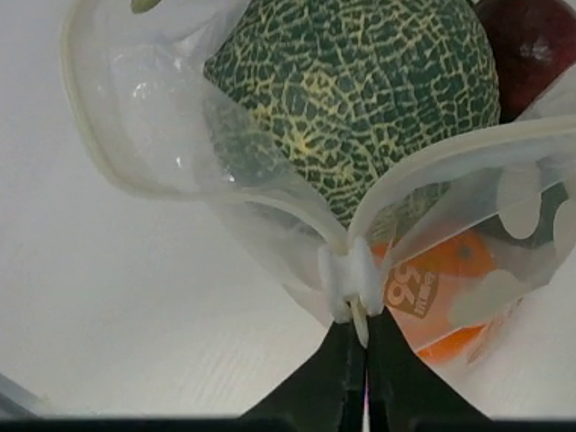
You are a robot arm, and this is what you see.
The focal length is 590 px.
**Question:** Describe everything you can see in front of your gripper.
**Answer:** A clear plastic bag with white edges and oval holes sits on a pale surface, and my gripper is at its near edge. Inside or behind the plastic are a green melon with a yellowish net pattern, a shiny dark red round item and something bright orange. The orange item shows through the plastic near some printed markings.

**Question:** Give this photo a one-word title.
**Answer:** Produce

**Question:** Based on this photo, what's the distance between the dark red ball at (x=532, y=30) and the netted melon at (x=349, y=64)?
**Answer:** 10.5 centimetres

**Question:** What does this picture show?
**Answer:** It shows a gripper at the edge of a clear plastic bag holding a netted green melon and other round, colourful items.

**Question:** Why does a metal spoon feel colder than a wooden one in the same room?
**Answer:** Metal conducts heat away from your hand faster than wood does.

